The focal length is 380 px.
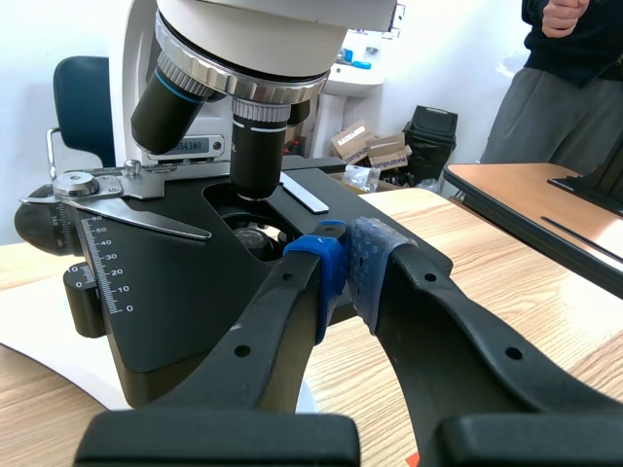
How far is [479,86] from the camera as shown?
1939 millimetres

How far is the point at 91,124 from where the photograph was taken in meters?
0.971

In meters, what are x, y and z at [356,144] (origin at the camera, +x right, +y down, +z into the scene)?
(0.222, -0.510, 2.031)

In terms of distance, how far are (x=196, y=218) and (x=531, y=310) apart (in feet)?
1.416

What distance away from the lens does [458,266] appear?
513 mm

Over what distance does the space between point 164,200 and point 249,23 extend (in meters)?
0.093

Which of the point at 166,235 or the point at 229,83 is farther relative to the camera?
the point at 166,235

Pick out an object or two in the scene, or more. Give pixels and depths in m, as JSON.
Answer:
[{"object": "objective lens", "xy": [257, 147], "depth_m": 0.152}, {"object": "person", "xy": [559, 89], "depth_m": 0.996}, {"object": "black stage", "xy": [184, 293], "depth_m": 0.127}]

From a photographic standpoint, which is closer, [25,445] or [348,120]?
[25,445]

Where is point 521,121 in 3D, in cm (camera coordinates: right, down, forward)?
(57.6, -33.4, 105.9)

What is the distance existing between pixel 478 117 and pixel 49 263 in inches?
81.77

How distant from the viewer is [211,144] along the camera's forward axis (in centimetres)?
24.1

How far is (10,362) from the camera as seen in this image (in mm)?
288

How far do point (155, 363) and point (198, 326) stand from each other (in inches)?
0.67

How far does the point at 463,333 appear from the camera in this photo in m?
0.075

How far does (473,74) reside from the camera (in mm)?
1933

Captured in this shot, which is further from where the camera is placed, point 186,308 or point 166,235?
point 166,235

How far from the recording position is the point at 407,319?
0.097 m
